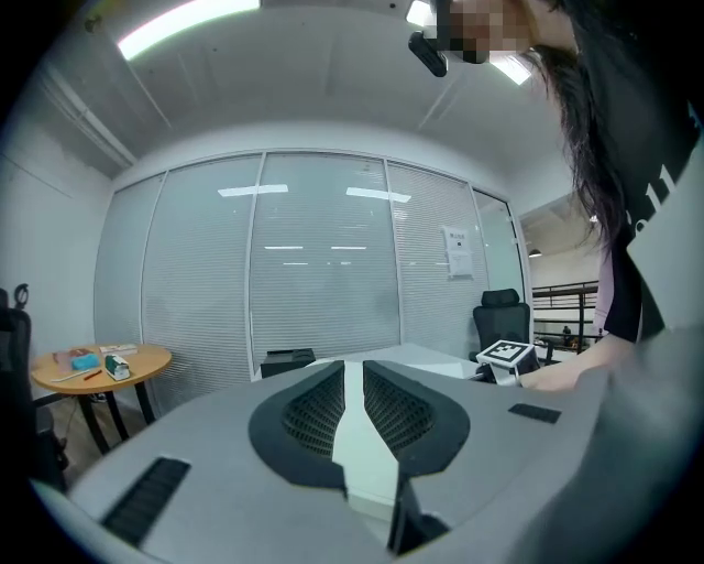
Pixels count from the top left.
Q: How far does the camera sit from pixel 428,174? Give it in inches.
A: 55.3 inches
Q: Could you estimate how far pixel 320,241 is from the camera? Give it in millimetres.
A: 1120 millimetres
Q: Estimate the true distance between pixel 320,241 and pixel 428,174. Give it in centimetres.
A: 128.5 centimetres
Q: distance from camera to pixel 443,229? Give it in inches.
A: 53.5 inches
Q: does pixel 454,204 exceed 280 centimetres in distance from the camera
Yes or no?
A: No
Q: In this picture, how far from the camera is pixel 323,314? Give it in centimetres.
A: 108.0 centimetres
